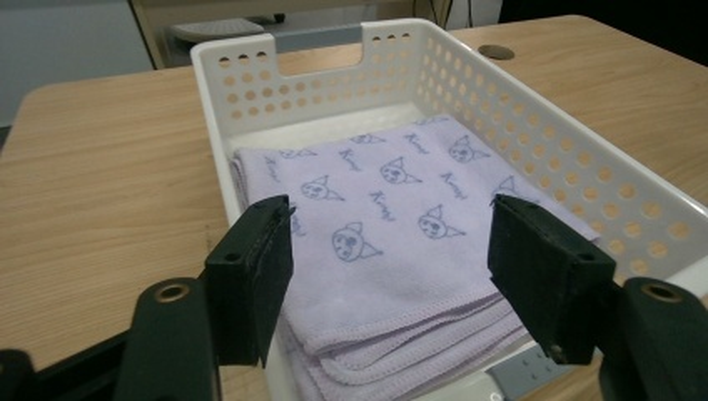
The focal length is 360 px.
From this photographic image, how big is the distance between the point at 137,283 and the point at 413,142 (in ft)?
0.710

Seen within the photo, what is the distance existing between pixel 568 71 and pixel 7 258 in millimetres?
582

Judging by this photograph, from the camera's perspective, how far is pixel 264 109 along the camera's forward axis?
32.5 cm

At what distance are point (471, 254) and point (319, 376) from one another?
0.359 feet

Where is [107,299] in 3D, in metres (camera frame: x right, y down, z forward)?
(-0.149, 0.060, 0.217)

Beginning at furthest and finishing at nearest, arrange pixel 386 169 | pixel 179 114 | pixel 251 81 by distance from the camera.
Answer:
pixel 179 114, pixel 251 81, pixel 386 169

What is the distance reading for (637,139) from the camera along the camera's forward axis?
1.168 ft

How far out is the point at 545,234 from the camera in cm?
7.9

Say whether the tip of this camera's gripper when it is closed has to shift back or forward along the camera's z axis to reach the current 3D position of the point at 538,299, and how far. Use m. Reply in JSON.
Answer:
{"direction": "back", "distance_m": 0.034}

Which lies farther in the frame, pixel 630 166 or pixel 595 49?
pixel 595 49

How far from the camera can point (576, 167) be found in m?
0.223

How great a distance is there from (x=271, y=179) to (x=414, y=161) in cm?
10.7

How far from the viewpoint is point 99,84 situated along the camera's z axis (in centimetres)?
39.2

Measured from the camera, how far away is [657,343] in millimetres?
52

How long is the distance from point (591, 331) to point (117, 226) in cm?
28.5

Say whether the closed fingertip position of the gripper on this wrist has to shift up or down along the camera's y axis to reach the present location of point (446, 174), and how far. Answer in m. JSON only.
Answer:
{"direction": "up", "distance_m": 0.026}

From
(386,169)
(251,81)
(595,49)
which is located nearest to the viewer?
(386,169)

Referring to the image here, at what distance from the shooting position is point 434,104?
1.133 feet

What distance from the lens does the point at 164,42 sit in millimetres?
1511

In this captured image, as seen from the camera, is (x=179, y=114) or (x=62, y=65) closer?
(x=179, y=114)

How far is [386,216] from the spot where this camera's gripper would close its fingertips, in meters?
0.119

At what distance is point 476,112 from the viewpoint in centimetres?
29.5

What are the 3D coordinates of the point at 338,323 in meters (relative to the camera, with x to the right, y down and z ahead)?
(-0.008, 0.059, 0.175)

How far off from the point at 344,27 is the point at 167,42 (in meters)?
1.759

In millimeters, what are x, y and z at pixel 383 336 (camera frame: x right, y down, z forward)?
(14, 67, 179)

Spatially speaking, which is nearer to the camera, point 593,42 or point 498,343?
point 498,343

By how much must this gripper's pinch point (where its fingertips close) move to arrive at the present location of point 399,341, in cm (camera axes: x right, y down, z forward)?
(1.3, 6.2, 6.6)
